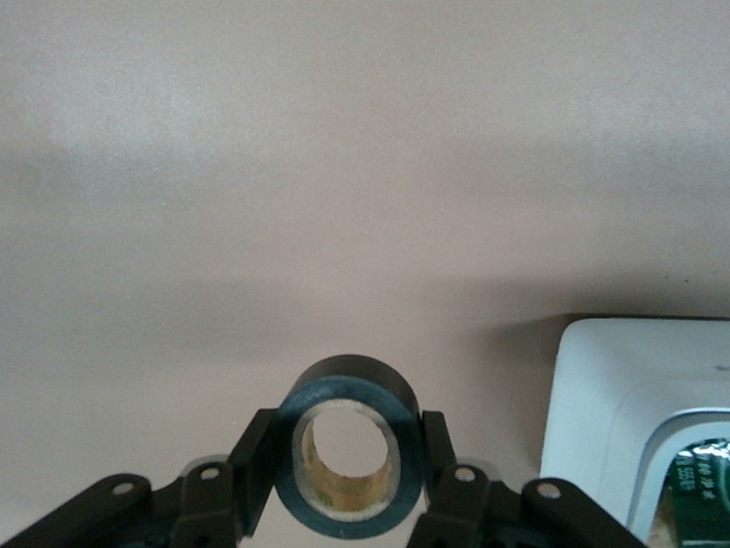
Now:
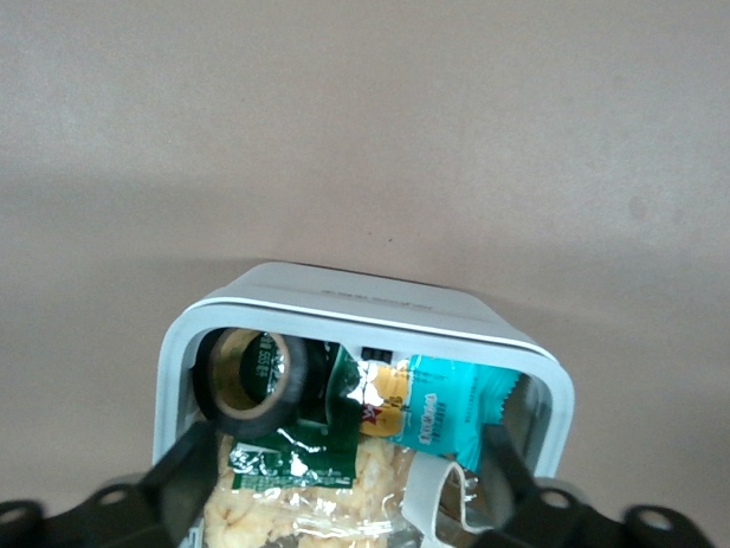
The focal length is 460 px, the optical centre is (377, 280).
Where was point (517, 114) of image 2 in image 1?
out of view
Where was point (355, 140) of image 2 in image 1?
[657, 192]
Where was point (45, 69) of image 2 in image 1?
[361, 171]
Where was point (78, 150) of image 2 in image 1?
[392, 239]
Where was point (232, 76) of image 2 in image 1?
[536, 149]
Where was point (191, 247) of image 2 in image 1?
[497, 312]
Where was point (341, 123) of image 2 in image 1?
[643, 178]
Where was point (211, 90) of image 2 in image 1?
[516, 166]
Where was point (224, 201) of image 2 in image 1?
[528, 266]
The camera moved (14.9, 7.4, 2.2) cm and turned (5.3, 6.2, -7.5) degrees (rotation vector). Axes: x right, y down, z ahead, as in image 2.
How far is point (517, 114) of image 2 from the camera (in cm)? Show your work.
In image 1: out of view, so can't triangulate
Depth by eye ≈ 26.2 cm
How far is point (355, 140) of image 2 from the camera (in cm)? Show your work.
In image 1: (657, 192)
Lens distortion: small
With the camera's turn undone = (657, 192) rotated by (-5.3, -6.2, 7.5) degrees = (596, 271)
Disparity in x = 596 - 355 = 241 px
Pixels from centre = 596 - 377 = 219 px
Depth = (focal length · move right - pixels from centre · move ahead) / disparity = (460 · 14.9 - 219 · 2.2) / 241 = (6854 - 481.8) / 241 = 6372.2 / 241 = 26.4 cm
